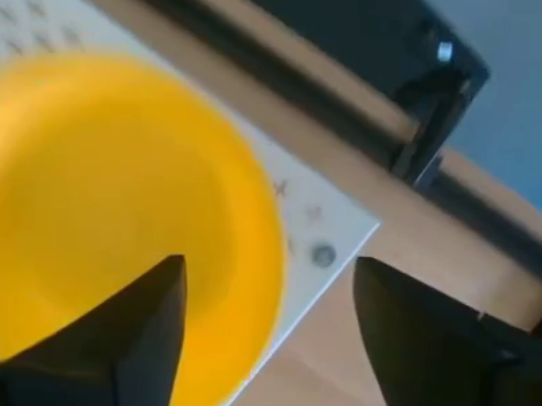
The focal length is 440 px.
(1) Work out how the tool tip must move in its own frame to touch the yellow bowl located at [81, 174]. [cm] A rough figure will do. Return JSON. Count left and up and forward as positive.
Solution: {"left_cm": 7, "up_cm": 1, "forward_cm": 6}
